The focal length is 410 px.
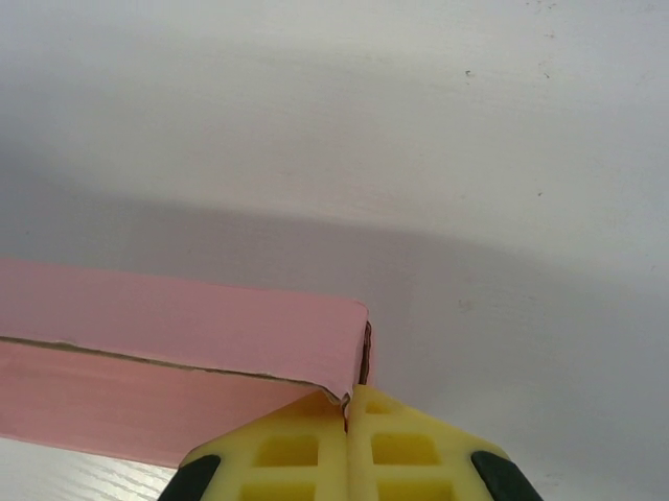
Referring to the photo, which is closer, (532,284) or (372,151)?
(532,284)

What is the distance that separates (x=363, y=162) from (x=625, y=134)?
0.456ft

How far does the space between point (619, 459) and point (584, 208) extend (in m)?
0.115

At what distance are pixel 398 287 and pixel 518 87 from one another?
134 mm

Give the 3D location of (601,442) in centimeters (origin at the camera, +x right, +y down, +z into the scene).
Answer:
(11.4, 8.3, 17.4)

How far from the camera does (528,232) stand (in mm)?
204

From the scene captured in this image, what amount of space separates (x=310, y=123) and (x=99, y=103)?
0.138m

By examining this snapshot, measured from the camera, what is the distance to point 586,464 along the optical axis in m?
0.172

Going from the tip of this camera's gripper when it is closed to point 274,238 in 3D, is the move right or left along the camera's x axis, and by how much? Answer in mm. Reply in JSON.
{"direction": "left", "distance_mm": 34}

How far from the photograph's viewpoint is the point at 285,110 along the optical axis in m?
0.240

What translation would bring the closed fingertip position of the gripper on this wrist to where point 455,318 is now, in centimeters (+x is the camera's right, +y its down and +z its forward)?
(5.6, -0.2, 10.2)

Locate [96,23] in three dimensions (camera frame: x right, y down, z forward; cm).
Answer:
(-16.5, -15.5, 27.7)

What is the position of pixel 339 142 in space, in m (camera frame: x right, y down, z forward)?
(0.001, -0.061, 0.230)

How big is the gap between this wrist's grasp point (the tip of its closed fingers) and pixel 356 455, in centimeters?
3.0

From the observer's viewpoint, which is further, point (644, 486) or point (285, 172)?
point (285, 172)

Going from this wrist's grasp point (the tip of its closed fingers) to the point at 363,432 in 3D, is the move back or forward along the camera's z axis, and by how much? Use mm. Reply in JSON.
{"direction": "back", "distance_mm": 23}

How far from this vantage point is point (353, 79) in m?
0.241

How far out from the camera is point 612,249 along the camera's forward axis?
0.647 ft

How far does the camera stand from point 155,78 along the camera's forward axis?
25.8 centimetres

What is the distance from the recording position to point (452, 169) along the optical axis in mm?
218

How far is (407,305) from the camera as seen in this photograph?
200mm

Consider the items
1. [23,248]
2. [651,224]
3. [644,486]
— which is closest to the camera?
[644,486]

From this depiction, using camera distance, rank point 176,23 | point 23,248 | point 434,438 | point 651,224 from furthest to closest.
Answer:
point 176,23 → point 23,248 → point 651,224 → point 434,438

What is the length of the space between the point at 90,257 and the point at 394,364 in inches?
6.91

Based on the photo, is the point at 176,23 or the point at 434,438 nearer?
the point at 434,438

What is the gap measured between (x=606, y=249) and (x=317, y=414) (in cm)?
18.3

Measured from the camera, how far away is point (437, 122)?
8.95 inches
